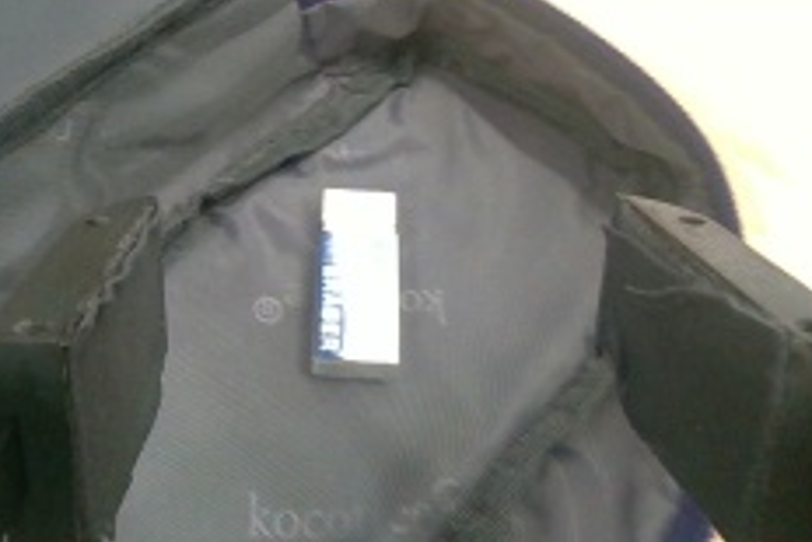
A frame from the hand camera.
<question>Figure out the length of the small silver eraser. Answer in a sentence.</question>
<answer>I make the small silver eraser about 1.7 inches.</answer>
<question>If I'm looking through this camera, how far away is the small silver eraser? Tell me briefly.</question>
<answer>6.5 inches.</answer>
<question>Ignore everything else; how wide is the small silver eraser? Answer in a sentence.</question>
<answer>I'd put it at 0.7 inches.</answer>
